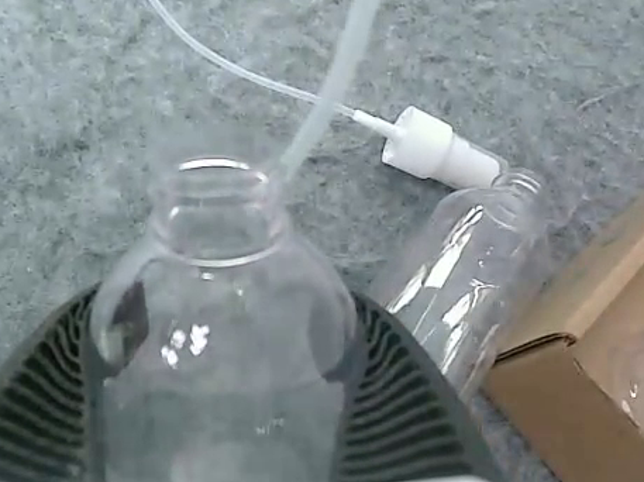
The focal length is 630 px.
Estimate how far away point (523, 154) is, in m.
0.252
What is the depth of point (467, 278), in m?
0.220
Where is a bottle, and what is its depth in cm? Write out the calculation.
Position in the image: (454, 288)
Edge pixels: (427, 226), (519, 305)
Apparent span = √((519 - 427)² + (305 - 226)²) = 121 px
Real span ≈ 4.0 cm
Distance from the camera = focal length × real span / apparent span = 630 × 4.0 / 121 = 20.8 cm
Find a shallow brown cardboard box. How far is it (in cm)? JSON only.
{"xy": [602, 288], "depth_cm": 16.9}
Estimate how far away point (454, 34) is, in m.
0.275
